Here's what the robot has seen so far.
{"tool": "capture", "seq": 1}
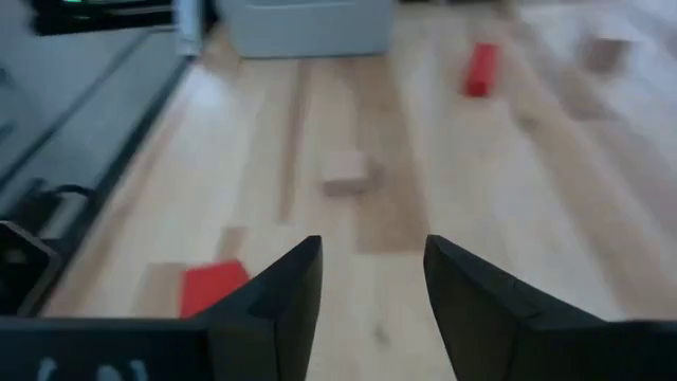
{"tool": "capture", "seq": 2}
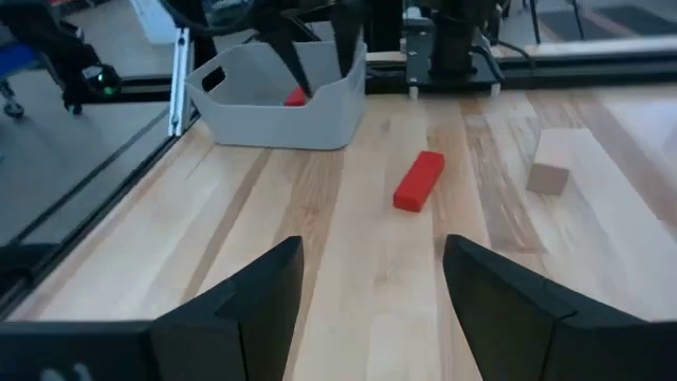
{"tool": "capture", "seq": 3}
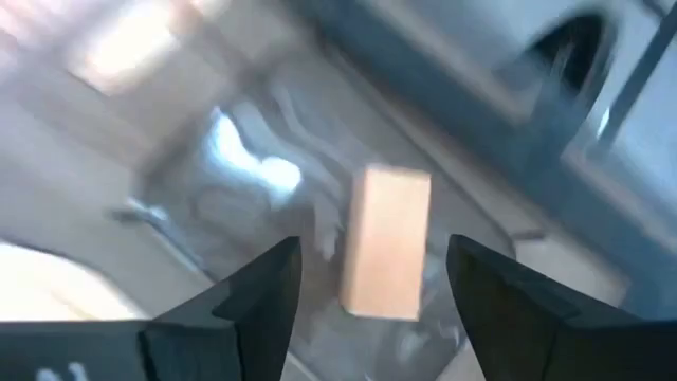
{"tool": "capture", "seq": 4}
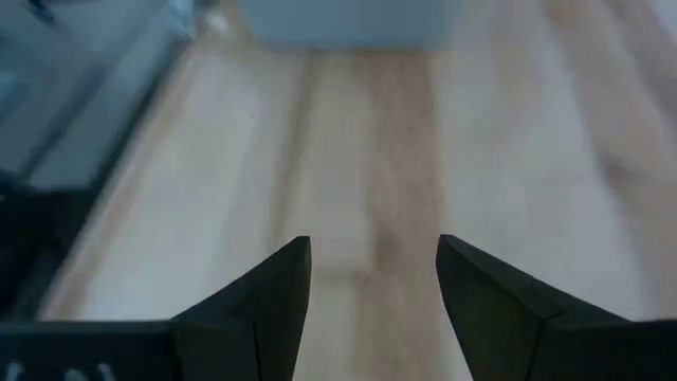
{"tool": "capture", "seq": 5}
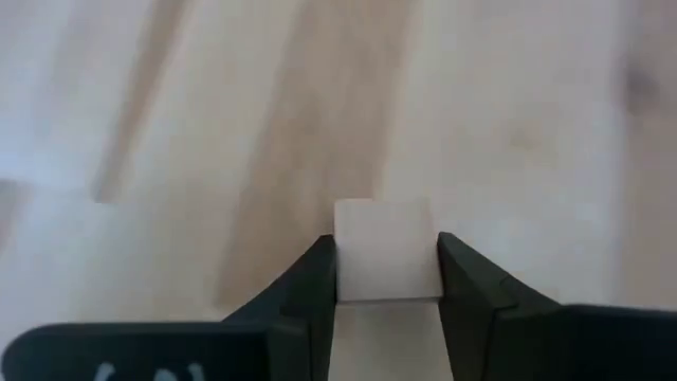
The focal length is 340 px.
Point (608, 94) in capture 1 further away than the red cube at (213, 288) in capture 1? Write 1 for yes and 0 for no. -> 1
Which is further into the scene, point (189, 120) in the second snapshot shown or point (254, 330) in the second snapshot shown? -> point (189, 120) in the second snapshot shown
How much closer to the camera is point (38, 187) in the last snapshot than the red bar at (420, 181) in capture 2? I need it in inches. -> 7.8 inches
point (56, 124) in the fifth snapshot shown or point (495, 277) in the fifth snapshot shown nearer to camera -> point (495, 277) in the fifth snapshot shown
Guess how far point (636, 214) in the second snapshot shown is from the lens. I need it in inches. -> 10.9 inches
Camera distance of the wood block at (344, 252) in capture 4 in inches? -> 7.2 inches
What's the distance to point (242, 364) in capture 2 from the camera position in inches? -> 2.4 inches
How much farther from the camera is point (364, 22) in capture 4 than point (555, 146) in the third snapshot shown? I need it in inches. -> 3.4 inches
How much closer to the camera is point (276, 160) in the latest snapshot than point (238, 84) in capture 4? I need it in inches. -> 5.7 inches
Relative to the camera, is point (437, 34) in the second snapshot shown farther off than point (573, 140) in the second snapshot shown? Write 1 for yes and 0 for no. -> 1
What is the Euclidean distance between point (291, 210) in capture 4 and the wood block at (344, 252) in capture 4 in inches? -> 1.6 inches
